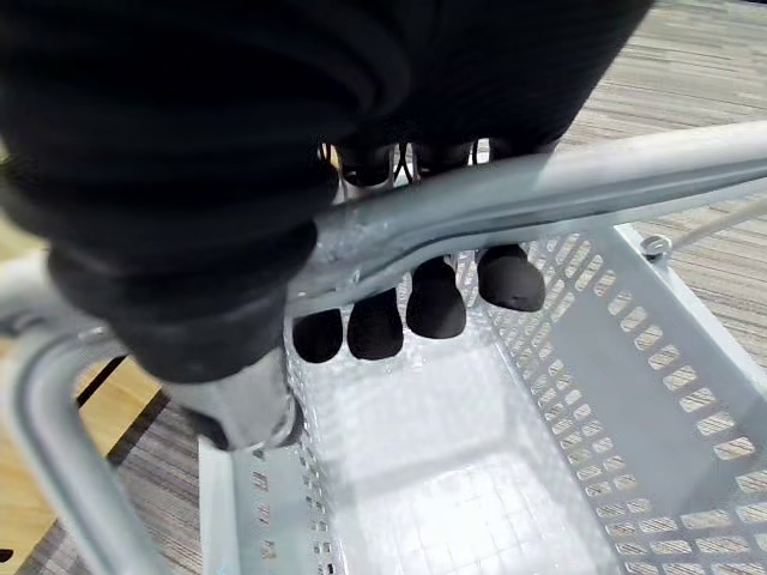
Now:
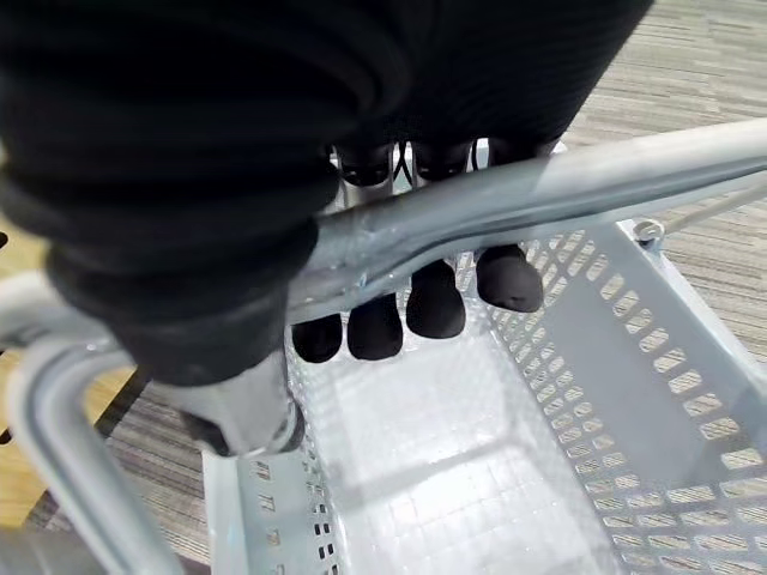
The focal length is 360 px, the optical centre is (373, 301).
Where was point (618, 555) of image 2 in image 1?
out of view
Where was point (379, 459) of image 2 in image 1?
[414, 503]
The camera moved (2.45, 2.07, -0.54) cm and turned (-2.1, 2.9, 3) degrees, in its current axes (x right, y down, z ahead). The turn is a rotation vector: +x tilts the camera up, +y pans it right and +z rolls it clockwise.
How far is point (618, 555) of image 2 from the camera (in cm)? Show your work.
Same point in image 1: out of view, so can't triangulate
Depth ≈ 28.0 cm
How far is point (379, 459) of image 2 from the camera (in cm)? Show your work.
Same point in image 1: (414, 503)
Lens distortion: small
With the camera's turn undone = (414, 503) rotated by (2.1, -2.9, -3) degrees = (405, 483)
Shift in x = 405 − 379 = 26 px
Pixels from centre = 405 − 373 = 32 px
Depth = (focal length × move right − pixels from centre × move ahead) / shift = (360 × 2.45 − 32 × (-0.54)) / 26 = (882 − (-17.28)) / 26 = 899.28 / 26 = 34.6 cm
